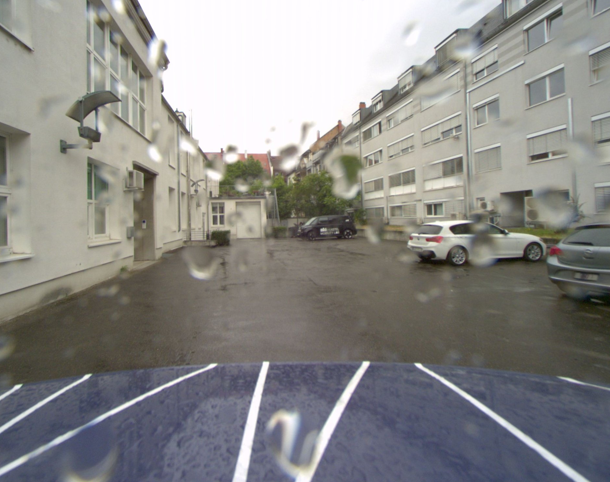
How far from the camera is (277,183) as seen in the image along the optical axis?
39622mm

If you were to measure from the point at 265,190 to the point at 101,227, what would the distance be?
2588 centimetres

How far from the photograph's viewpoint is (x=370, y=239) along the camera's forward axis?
2302 centimetres

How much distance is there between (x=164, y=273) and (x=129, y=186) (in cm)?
294

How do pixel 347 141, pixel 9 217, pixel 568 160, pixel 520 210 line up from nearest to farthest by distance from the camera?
pixel 9 217 → pixel 568 160 → pixel 520 210 → pixel 347 141

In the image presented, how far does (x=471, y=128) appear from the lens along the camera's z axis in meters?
21.2

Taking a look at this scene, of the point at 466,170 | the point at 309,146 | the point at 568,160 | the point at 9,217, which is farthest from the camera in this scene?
the point at 309,146

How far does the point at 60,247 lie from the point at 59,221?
1.72 feet

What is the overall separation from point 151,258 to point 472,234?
11493 millimetres

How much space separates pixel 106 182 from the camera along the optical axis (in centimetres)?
779

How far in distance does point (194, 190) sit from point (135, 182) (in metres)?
13.8

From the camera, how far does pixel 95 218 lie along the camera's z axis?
7.80 m

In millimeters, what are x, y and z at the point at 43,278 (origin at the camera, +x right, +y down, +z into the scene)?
(-4883, 710, 5016)

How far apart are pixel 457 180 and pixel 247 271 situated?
62.7 ft

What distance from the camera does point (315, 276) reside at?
359 inches

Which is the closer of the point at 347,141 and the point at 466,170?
the point at 466,170

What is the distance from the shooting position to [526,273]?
9.66m

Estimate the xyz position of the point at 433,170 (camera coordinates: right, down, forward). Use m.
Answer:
(10.24, -5.80, 25.33)

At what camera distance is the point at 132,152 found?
876 centimetres

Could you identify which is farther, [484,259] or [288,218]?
[288,218]

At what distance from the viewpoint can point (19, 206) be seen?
4.45 metres

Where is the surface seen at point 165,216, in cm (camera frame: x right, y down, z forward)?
(-712, -121, 1415)

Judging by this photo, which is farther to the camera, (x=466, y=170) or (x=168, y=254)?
(x=466, y=170)
